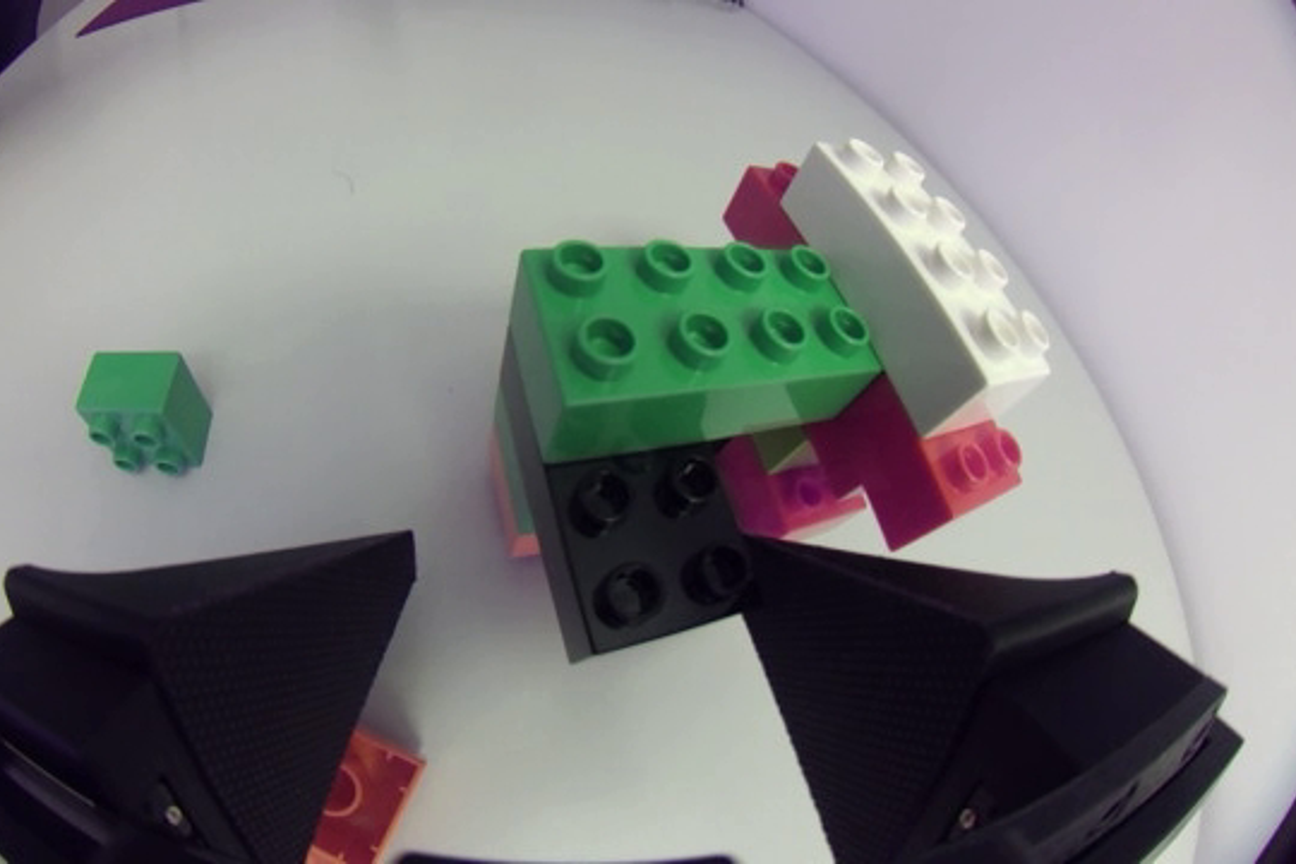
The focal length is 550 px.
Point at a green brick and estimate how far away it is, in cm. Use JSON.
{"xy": [687, 346], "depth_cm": 7.9}
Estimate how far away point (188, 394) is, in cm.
12.2
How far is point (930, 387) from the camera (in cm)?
8.0
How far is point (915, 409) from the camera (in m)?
0.083
